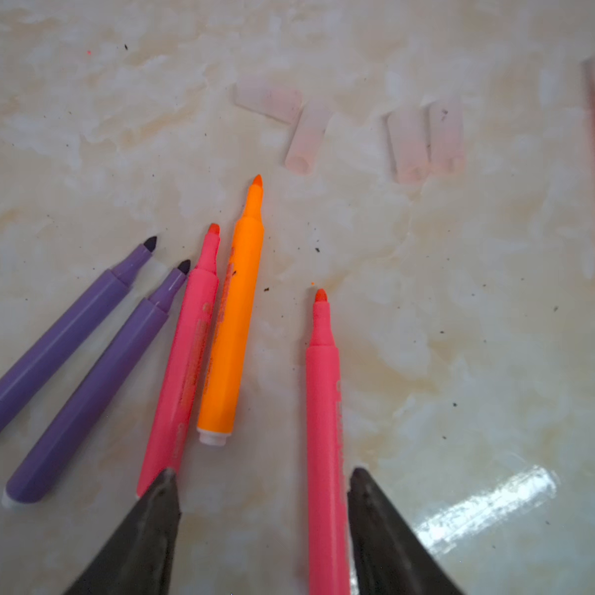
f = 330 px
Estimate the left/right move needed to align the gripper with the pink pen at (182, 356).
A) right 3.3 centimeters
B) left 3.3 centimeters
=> B
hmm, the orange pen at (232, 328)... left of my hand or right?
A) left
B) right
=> A
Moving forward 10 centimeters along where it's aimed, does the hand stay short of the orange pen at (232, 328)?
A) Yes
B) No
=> B
